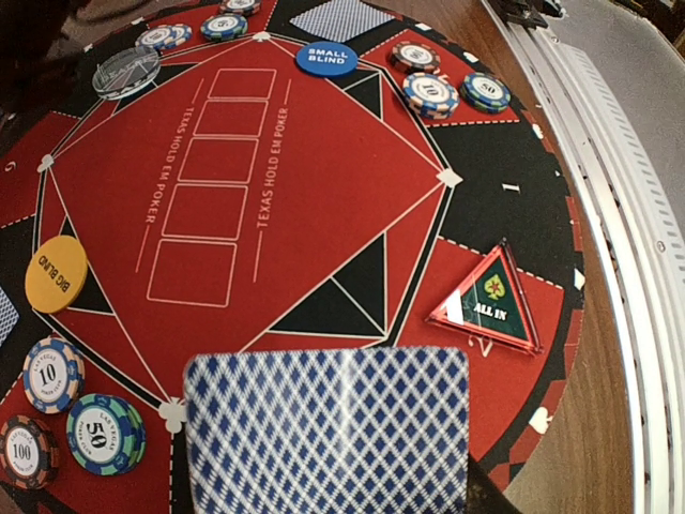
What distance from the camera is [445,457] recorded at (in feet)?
0.207

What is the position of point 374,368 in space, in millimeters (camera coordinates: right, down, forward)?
(4, 18, 62)

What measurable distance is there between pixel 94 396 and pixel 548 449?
0.236 metres

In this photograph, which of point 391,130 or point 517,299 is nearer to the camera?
point 517,299

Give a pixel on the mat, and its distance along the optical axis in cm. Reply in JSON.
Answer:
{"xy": [321, 214], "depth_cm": 19.6}

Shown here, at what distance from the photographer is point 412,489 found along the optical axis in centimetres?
6.0

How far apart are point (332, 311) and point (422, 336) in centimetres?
4.7

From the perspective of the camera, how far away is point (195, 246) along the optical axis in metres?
0.181

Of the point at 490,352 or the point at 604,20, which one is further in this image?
the point at 604,20

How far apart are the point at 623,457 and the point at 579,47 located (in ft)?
1.481

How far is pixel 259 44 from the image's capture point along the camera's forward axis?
0.832 ft

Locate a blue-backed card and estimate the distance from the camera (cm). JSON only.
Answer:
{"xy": [326, 428], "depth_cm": 5.9}

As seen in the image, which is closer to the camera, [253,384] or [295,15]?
[253,384]

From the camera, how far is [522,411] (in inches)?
6.55

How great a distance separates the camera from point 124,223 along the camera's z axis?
18.1 cm

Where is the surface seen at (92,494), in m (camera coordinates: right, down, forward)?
(-0.131, 0.114, 0.124)

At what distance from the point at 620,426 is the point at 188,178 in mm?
309

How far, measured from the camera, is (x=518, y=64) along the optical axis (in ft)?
0.956

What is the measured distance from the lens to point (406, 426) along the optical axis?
6.2 centimetres
